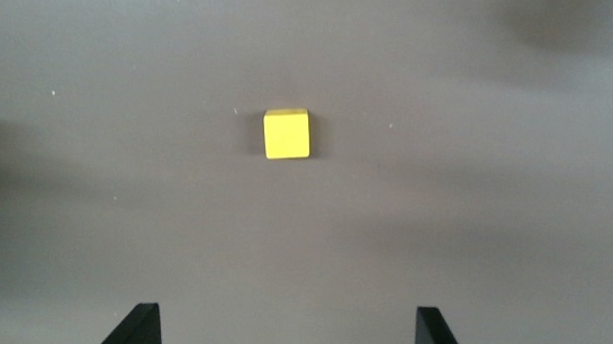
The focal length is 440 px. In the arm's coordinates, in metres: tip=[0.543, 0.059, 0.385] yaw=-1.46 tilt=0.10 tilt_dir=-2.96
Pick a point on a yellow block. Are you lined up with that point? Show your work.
Yellow block: at (287, 137)
Where the gripper would land: (306, 148)
Offset right in the picture ≈ -0.022 m
Offset up in the picture ≈ 0.013 m
Picture right, in the arm's axes = (cos(yaw), sin(yaw)) = (cos(-1.46), sin(-1.46)) = (0.111, -0.994)
Picture up, in the arm's axes = (-sin(yaw), cos(yaw)) = (0.994, 0.111)
Move = offset right × picture right + offset up × picture up = -0.022 × (0.111, -0.994) + 0.013 × (0.994, 0.111) = (0.010, 0.023) m
Target = tip + move = (0.543, 0.059) + (0.010, 0.023) = (0.553, 0.082) m
Distance to move = √(0.010² + 0.023²) = 0.025 m
Lined up (within 0.02 m)? 0.025 ≥ 0.02, so no
